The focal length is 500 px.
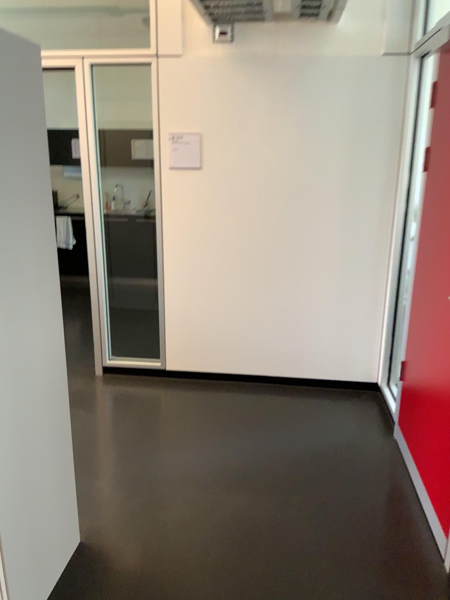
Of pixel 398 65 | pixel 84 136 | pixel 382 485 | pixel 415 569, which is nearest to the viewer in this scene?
pixel 415 569

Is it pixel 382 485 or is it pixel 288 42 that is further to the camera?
pixel 288 42

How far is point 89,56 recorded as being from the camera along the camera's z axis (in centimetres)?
313

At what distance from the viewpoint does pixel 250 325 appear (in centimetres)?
346

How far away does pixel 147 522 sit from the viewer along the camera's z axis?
2.21m

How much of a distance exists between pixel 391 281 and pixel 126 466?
1.98 meters

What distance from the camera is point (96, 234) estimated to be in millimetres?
3404

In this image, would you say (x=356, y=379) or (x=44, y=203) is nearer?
(x=44, y=203)

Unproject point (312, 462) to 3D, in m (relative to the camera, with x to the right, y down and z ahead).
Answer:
(0.47, 0.90, 2.66)

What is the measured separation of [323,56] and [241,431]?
90.5 inches

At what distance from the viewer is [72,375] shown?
3.68 m

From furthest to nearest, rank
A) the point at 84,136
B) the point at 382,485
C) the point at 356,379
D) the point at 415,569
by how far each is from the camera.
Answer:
the point at 356,379 > the point at 84,136 > the point at 382,485 > the point at 415,569

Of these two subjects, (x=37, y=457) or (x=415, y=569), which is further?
(x=415, y=569)

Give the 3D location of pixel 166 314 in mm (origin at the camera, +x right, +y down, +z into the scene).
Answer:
(-407, 146, 3514)

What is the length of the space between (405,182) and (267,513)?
2.02 metres

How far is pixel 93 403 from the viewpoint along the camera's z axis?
330cm

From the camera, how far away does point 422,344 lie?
2.39 metres

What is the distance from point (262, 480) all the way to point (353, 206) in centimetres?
177

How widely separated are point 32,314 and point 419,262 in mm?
1799

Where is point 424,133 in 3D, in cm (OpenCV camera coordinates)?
(96, -76, 238)

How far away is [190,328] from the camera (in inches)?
139

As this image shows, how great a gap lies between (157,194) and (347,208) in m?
1.25

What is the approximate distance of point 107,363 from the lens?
145 inches
